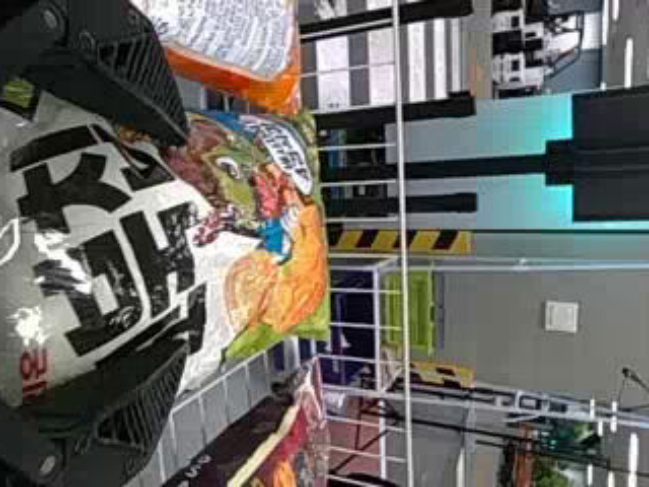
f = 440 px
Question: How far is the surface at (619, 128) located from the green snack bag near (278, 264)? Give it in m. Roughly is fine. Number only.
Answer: 1.12

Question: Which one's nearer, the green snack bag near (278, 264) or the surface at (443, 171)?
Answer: green snack bag near (278, 264)

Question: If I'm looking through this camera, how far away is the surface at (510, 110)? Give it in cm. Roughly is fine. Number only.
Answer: 177

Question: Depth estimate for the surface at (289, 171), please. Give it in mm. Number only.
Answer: 233

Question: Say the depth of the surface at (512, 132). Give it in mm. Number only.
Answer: 1775

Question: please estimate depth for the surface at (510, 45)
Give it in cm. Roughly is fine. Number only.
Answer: 804

